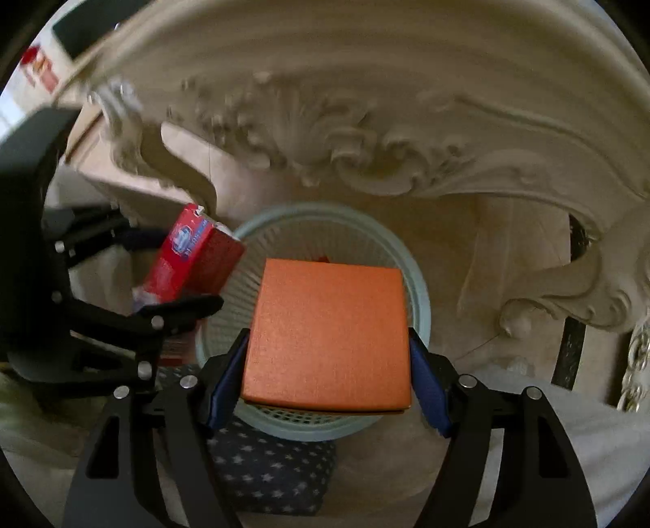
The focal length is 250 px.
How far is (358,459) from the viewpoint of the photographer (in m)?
0.351

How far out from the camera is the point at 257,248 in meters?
0.272

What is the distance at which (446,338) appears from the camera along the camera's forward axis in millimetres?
382

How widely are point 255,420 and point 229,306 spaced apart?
0.133 meters

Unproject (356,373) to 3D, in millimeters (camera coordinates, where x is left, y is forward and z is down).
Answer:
(-10, 86, 39)

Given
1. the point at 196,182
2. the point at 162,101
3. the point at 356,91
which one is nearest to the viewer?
the point at 356,91

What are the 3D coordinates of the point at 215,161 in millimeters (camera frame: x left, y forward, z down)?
(338, 639, -315)

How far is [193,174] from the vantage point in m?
0.409

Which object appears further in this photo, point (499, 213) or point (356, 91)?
point (499, 213)

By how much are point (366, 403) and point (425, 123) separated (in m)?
0.137

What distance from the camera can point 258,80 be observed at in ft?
0.367

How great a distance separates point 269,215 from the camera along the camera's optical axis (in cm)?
25.0

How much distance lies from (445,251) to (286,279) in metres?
0.399

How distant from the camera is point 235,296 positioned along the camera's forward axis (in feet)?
0.905

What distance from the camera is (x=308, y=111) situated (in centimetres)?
13.0

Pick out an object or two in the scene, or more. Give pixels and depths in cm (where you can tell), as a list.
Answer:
- dark star-patterned cloth (272, 475)
- orange box (328, 329): 9.5 cm

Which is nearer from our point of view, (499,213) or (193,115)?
(193,115)

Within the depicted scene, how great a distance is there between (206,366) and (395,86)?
5.82 inches
